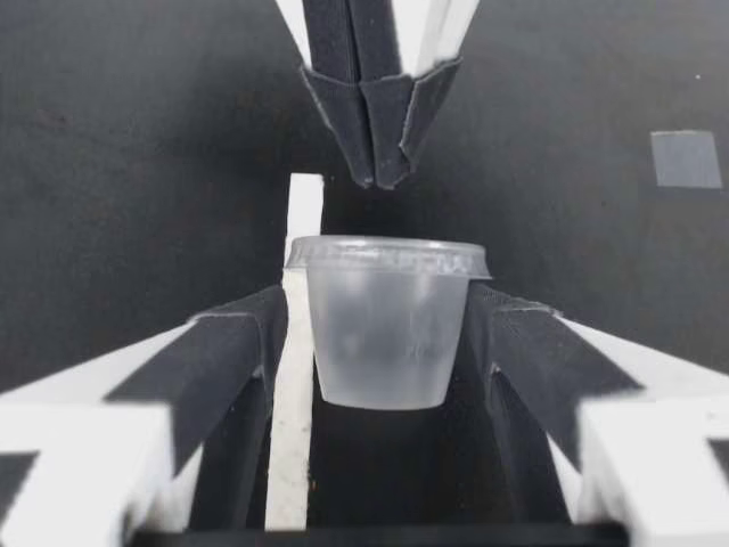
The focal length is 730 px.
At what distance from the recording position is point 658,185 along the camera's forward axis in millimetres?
202

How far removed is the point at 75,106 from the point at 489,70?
0.381ft

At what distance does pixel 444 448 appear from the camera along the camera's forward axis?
0.173 meters

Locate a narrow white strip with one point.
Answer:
(299, 228)

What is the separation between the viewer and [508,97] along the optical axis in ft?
0.684

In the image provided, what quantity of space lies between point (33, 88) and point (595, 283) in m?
0.161

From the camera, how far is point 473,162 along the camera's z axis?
0.200 meters

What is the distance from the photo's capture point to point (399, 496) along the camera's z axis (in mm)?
168

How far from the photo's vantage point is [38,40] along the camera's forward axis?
205 millimetres

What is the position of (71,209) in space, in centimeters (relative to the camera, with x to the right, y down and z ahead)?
(-8.2, -1.6, 18.7)

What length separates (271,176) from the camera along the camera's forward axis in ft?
0.638

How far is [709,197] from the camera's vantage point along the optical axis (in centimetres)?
20.1

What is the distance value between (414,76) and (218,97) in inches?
3.31

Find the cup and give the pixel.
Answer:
(386,342)

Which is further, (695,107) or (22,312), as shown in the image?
(695,107)

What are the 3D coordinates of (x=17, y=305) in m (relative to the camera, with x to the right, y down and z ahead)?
(-0.090, 0.009, 0.178)

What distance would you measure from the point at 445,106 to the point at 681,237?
0.074m

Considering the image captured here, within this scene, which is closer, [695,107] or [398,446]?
[398,446]
